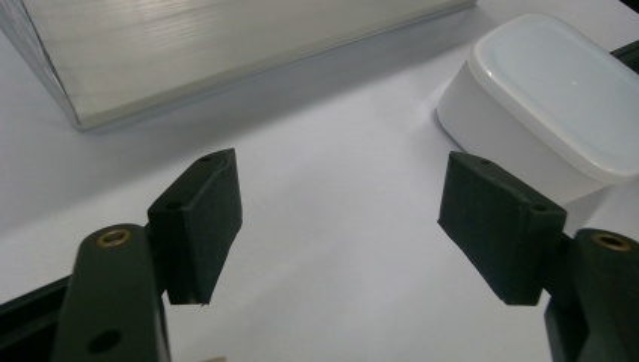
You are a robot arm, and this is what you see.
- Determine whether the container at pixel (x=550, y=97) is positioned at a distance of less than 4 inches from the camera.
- no
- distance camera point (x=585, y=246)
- 65 millimetres
